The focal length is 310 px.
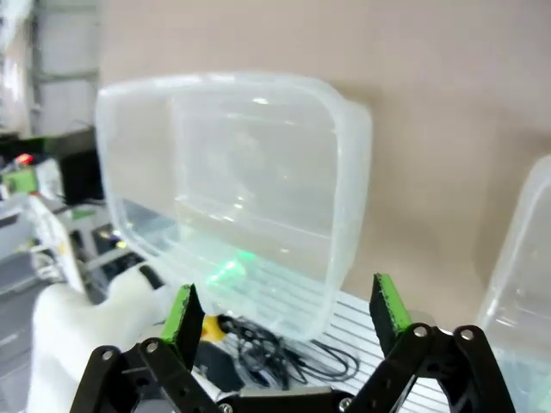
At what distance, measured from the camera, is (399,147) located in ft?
0.802

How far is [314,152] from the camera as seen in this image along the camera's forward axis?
295 millimetres

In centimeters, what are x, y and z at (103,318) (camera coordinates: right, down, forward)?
(-26.4, 16.3, 41.0)

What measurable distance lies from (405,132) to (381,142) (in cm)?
2.3

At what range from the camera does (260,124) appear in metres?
0.322

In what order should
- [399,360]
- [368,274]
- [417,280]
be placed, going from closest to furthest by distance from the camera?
[399,360]
[417,280]
[368,274]

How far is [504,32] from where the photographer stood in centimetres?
15.8

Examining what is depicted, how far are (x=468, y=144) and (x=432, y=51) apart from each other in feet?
0.260

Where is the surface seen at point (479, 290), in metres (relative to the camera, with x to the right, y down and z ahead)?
(0.185, 0.071, 0.234)

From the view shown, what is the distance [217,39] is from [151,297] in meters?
0.405

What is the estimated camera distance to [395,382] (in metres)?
0.079

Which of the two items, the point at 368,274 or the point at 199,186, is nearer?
the point at 368,274

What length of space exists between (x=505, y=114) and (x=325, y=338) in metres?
0.504

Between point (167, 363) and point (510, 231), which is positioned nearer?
point (167, 363)

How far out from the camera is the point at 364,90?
24.6cm

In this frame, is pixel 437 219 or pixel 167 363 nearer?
pixel 167 363

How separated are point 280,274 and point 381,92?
23.8 centimetres

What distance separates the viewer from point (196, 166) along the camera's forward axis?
405mm

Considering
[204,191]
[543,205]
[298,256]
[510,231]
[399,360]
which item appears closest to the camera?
[399,360]

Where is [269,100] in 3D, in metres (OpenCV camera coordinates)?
(-0.007, -0.115, 0.306)

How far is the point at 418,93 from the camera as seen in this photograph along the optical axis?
0.719 feet

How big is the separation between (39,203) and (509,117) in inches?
75.03

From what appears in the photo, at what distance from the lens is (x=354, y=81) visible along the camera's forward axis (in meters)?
0.248
